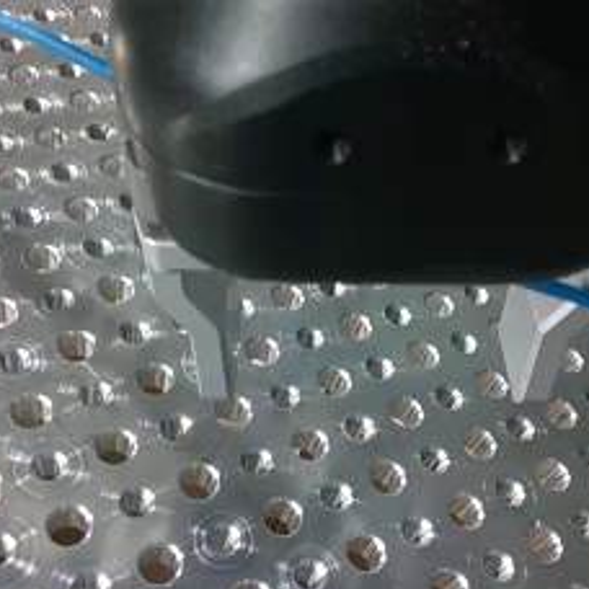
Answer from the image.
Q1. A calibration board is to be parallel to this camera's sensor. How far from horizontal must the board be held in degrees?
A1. 41

